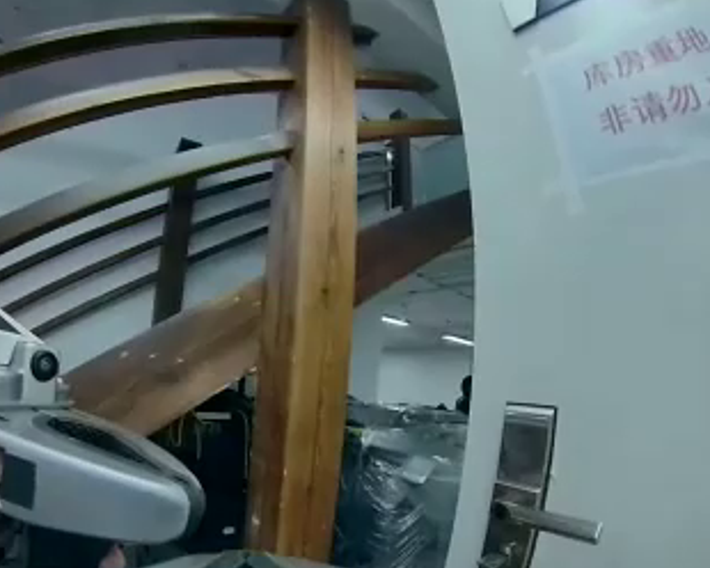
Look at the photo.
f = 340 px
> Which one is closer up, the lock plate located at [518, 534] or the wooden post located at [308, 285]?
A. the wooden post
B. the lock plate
B.
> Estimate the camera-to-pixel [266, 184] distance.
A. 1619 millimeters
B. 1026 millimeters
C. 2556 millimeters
C.
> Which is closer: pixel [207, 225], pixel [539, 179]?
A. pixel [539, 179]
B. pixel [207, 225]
A.
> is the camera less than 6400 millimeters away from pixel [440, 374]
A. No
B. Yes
B.
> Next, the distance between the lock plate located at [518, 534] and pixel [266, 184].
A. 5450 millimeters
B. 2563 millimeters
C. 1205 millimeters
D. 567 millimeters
B.
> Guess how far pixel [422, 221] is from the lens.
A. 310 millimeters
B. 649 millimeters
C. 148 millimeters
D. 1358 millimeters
D.
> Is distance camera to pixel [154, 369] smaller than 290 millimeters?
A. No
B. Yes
A.
